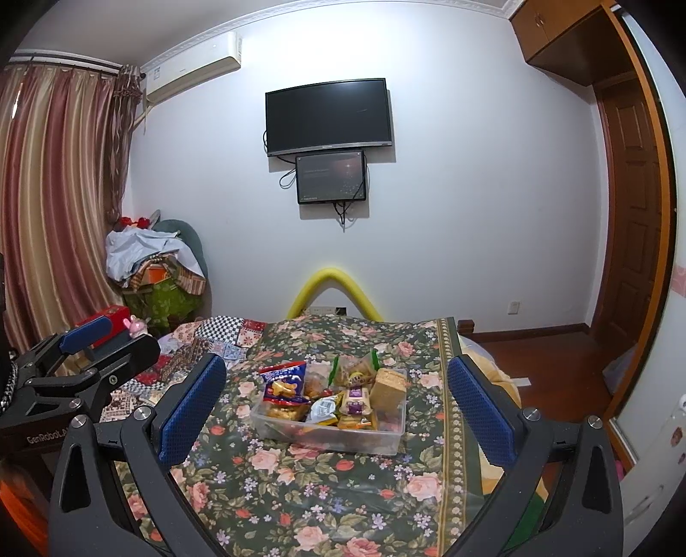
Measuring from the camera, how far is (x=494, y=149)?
124.0cm

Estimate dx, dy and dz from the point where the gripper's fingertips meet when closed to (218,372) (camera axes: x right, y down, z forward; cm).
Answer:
(-5.2, 0.2, -2.5)

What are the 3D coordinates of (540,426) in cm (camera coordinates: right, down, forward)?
(6.7, 4.6, 5.7)

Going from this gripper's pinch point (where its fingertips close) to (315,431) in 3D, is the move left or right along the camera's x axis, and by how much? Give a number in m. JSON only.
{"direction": "left", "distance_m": 0.031}

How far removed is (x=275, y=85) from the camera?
51.24 inches

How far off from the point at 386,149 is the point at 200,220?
131.1 cm

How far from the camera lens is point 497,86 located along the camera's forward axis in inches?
42.65

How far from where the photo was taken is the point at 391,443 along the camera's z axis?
1.150 feet

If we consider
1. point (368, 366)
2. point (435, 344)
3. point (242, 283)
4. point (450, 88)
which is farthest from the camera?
point (242, 283)

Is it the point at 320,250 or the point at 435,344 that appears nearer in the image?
the point at 435,344

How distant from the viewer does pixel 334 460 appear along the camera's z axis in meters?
0.363

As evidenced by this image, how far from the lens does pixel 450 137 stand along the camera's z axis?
1270 millimetres

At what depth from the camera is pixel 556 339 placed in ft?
4.846

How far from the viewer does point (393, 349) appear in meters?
0.691

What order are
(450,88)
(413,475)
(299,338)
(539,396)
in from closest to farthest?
(413,475) < (299,338) < (539,396) < (450,88)

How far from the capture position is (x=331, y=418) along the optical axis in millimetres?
388

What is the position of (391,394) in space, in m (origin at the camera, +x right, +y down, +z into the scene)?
(0.093, 0.181, 0.406)

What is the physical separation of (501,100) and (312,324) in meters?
1.736

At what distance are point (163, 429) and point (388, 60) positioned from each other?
5.989ft

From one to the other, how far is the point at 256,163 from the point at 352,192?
644mm

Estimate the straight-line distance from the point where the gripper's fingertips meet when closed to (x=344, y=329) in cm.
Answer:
75.3

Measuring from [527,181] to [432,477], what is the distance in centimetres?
172.2

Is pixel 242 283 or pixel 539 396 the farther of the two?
pixel 242 283

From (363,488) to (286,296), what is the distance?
148.4 cm

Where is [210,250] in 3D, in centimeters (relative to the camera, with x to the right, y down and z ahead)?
(-87.3, -24.4, 170.2)

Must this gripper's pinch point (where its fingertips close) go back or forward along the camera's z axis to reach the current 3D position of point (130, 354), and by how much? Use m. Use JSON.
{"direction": "back", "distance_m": 0.021}

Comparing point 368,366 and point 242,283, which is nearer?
point 368,366
